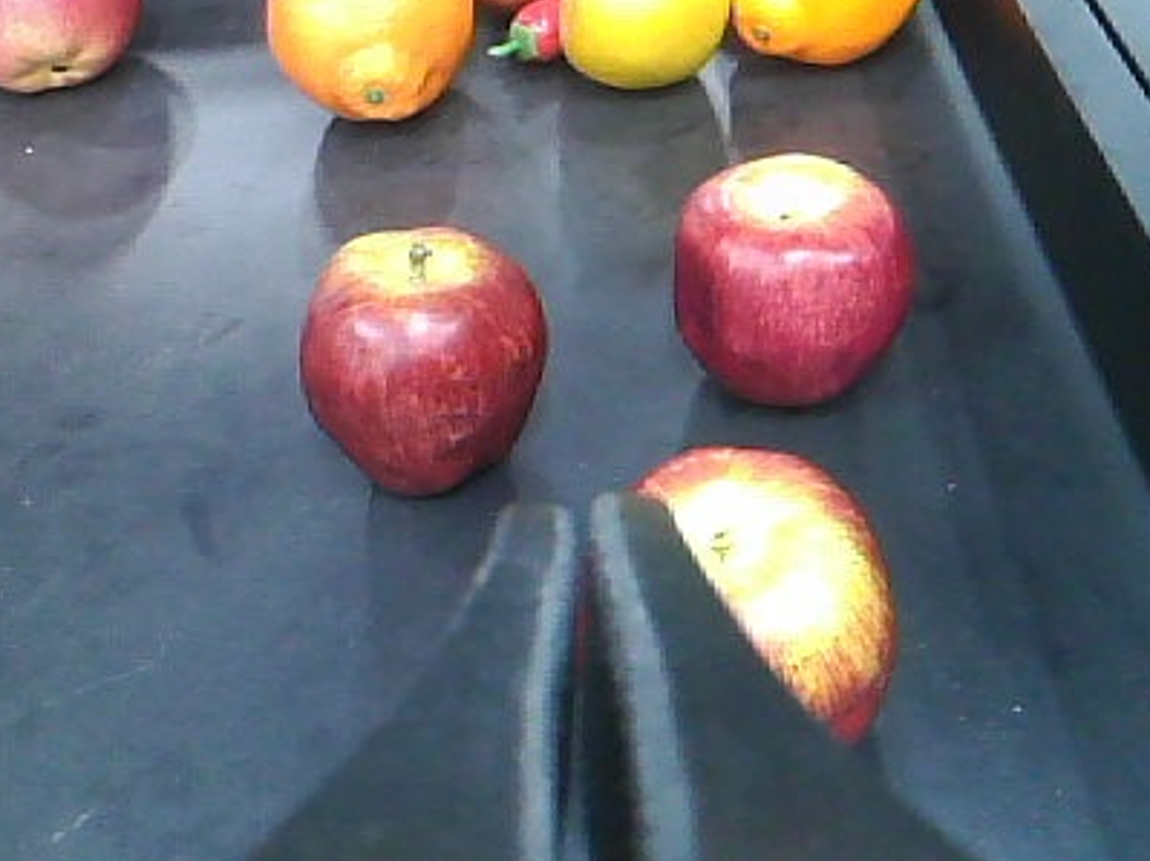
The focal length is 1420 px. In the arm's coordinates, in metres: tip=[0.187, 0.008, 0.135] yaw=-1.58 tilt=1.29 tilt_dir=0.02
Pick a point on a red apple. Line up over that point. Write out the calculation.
Red apple: at (425, 338)
Going straight down, the gripper lands at: (581, 597)
Error right in the picture ~ -0.055 m
Error up in the picture ~ 0.235 m
Picture right, in the arm's axes = (cos(yaw), sin(yaw)) = (cos(-1.58), sin(-1.58)) = (-0.009, -1.000)
Picture up, in the arm's axes = (-sin(yaw), cos(yaw)) = (1.000, -0.009)
Move = error right * picture right + error up * picture up = -0.055 * (-0.009, -1.000) + 0.235 * (1.000, -0.009) = (0.235, 0.053) m
Target = tip + move = (0.187, 0.008) + (0.235, 0.053) = (0.422, 0.061) m
Length of the move = sqrt(0.235**2 + 0.053**2) = 0.241 m
Lined up before the move (within 0.02 m)? 0.241 >= 0.02, so no
